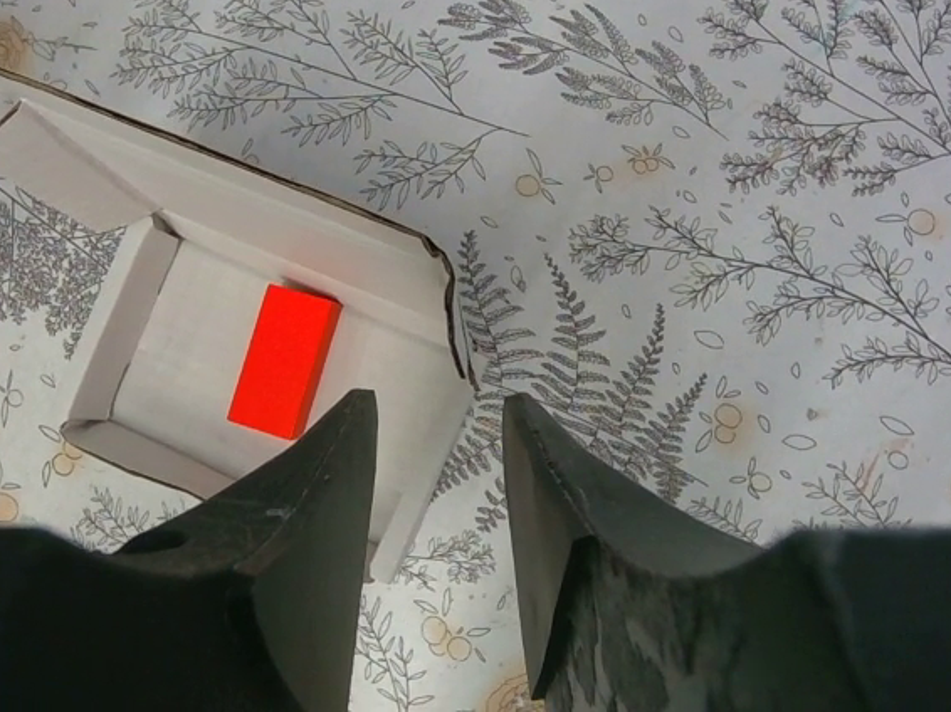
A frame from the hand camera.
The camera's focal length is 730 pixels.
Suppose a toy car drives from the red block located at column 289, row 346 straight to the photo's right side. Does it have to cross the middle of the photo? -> Yes.
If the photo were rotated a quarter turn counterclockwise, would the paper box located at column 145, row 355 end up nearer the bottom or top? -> Bottom.
